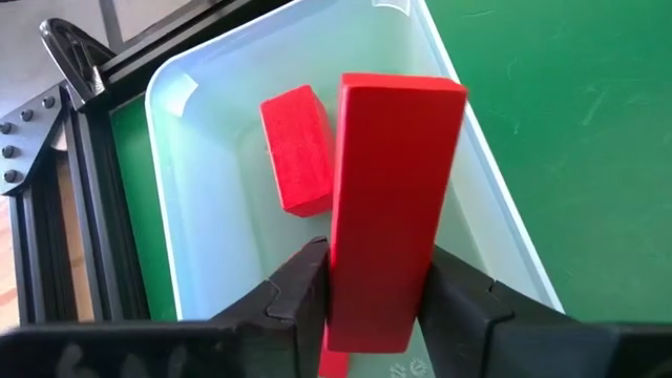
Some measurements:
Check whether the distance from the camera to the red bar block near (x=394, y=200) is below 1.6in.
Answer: no
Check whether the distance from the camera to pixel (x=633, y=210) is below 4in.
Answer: no
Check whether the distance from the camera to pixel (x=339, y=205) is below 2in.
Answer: no
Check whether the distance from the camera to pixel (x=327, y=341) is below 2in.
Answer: no
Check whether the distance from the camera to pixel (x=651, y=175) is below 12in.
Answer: yes
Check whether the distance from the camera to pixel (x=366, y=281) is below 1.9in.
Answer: no
